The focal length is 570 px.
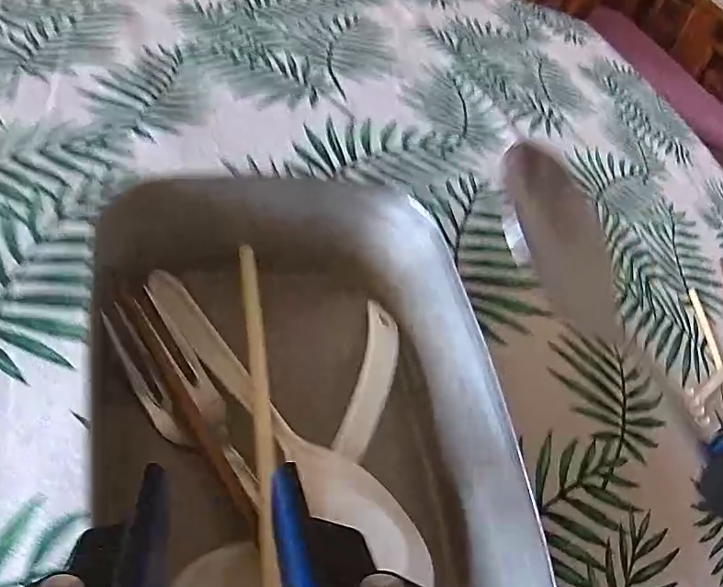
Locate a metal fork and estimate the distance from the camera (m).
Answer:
[208, 412], 0.188 m

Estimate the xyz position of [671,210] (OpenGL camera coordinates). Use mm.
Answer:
(261, 71, -416)

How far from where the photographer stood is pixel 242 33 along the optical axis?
37.4 cm

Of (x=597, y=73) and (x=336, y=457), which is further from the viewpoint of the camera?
(x=597, y=73)

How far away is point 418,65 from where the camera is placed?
0.41m

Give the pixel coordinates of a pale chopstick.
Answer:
(265,524)

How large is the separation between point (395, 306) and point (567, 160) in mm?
240

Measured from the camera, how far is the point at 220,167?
27.5 cm

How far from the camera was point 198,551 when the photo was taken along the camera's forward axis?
0.16 metres

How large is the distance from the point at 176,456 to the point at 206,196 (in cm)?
9.2

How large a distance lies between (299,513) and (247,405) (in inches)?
3.74

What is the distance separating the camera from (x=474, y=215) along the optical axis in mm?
312

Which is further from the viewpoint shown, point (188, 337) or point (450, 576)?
point (188, 337)

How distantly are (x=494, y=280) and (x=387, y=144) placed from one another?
0.10m

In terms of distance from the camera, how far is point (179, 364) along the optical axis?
0.639 feet

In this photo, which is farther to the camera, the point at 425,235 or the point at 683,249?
the point at 683,249

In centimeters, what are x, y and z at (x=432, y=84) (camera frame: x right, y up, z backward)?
(5.8, 15.3, -39.8)

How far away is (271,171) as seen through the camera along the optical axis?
0.930 ft

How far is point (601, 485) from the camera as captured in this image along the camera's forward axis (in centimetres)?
23.0
